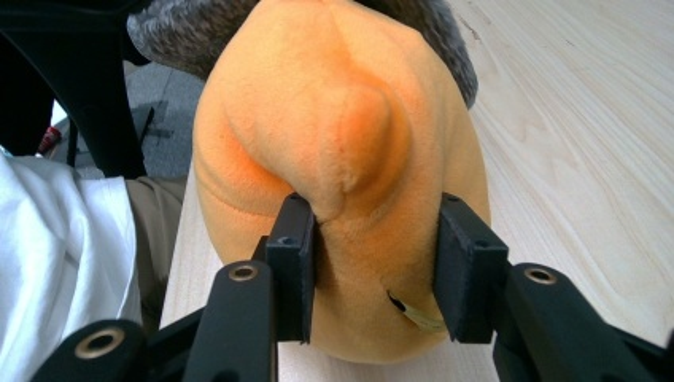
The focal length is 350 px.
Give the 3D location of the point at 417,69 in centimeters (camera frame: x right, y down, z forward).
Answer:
(2.0, -3.1, 8.7)

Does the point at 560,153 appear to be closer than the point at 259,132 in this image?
No

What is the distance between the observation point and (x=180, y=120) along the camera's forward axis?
1334 millimetres

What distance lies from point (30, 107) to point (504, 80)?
1281 millimetres

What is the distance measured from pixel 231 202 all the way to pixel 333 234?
0.109ft

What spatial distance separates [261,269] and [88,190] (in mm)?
333

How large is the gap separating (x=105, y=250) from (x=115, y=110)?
0.755 feet

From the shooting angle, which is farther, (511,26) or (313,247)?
(511,26)

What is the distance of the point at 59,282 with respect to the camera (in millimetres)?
242

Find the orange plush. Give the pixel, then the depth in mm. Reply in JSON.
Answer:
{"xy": [334, 120], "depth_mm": 76}

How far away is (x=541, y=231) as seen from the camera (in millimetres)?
198

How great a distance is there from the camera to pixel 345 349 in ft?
0.328

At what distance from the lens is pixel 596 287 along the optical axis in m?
0.175

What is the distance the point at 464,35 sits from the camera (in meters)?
0.345

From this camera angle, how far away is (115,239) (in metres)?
0.286

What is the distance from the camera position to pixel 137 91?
1468mm

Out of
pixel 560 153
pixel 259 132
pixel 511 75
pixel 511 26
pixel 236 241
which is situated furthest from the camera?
pixel 511 26

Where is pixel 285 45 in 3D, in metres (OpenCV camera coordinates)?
(-0.013, -0.036, 0.085)
